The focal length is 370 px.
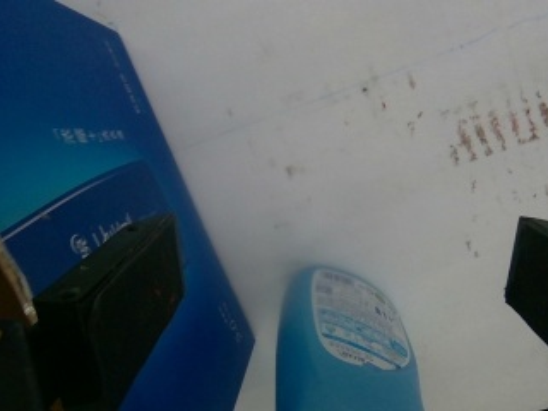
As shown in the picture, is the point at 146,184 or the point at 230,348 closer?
the point at 146,184

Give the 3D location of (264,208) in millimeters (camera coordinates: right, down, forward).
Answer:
(-6, 2, 278)

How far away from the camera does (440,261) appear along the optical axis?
10.80 inches

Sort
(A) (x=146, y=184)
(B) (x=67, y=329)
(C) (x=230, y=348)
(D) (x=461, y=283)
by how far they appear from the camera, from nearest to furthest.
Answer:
1. (B) (x=67, y=329)
2. (A) (x=146, y=184)
3. (C) (x=230, y=348)
4. (D) (x=461, y=283)

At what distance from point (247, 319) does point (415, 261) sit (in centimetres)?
14.0

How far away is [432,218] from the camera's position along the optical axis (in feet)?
0.876

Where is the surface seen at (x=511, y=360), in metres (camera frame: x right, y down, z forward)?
(0.195, 0.128, 0.287)

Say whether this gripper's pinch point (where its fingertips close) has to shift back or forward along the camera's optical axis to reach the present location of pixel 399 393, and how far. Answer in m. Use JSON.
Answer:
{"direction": "forward", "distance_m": 0.058}

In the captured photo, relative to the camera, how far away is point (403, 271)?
0.916 feet

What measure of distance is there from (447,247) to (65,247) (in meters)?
0.244

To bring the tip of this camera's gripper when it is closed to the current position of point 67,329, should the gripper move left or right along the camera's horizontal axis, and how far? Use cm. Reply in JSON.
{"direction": "left", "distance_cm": 5.3}

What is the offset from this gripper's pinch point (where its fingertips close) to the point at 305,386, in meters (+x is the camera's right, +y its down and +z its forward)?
(-0.005, 0.075, 0.057)

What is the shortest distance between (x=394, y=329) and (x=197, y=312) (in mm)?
124

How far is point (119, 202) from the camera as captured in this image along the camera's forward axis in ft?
0.618

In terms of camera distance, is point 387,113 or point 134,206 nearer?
point 134,206

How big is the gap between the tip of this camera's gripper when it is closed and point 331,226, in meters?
0.166

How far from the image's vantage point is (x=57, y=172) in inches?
6.08

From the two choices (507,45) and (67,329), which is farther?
(507,45)

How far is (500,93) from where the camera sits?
0.792 feet

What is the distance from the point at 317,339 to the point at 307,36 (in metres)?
0.191

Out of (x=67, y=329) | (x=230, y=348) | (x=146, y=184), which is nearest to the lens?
(x=67, y=329)

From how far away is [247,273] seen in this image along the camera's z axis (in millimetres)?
291

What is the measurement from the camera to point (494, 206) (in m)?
0.260

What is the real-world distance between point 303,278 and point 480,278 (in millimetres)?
138

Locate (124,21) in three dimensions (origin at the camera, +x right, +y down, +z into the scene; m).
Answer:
(-0.099, -0.123, 0.257)

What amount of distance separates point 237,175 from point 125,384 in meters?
0.208

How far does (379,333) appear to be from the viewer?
0.711 ft
